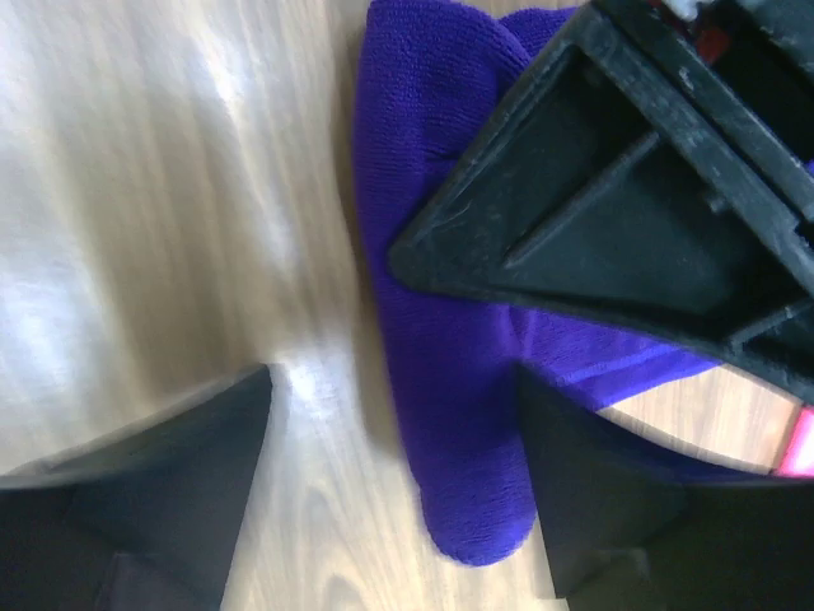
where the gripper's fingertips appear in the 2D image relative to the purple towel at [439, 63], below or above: below
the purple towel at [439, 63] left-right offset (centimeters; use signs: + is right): 1.2
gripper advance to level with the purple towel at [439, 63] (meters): 0.040
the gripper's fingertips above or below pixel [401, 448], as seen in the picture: above
